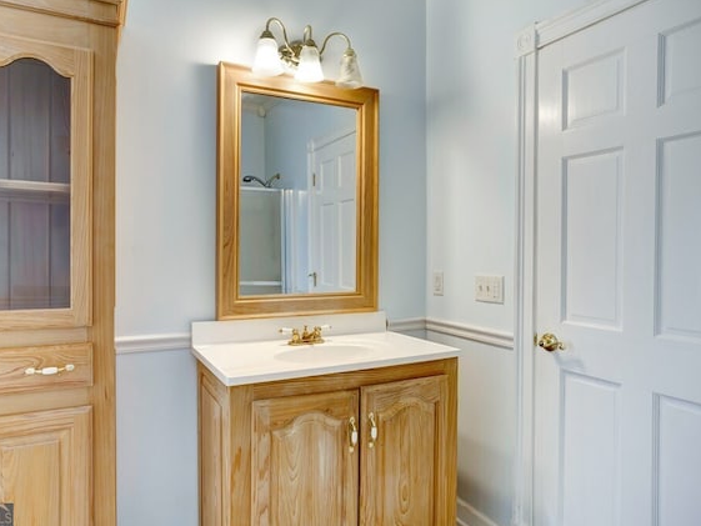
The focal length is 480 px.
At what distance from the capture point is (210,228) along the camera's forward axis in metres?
1.81

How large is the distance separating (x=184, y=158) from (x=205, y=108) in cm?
21

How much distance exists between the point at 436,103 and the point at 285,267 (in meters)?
1.04

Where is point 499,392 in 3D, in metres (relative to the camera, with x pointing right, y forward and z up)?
(0.59, 1.92, -0.51)

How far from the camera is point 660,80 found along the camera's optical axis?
4.57ft

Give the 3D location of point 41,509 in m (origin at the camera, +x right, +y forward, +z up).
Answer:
(-0.82, 1.25, -0.65)

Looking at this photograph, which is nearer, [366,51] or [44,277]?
[44,277]

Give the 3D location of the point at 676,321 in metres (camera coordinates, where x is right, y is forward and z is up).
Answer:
(0.91, 1.37, -0.16)

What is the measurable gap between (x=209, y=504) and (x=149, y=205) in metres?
1.07

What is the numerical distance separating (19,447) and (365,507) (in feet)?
3.33

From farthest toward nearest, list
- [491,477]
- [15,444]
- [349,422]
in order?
[491,477], [349,422], [15,444]

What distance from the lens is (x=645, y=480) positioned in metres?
1.44

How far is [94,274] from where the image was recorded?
129 cm

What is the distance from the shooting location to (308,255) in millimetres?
2012

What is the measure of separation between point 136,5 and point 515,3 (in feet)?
4.55

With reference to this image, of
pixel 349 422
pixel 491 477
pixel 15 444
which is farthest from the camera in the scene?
pixel 491 477

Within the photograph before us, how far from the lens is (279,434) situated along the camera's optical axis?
4.68ft

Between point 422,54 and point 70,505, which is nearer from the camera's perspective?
point 70,505

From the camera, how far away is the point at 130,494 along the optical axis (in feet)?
5.47

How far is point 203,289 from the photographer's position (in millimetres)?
1799

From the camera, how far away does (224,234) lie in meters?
1.79

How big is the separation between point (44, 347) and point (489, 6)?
1.98m

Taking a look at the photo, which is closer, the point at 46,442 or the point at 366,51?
the point at 46,442
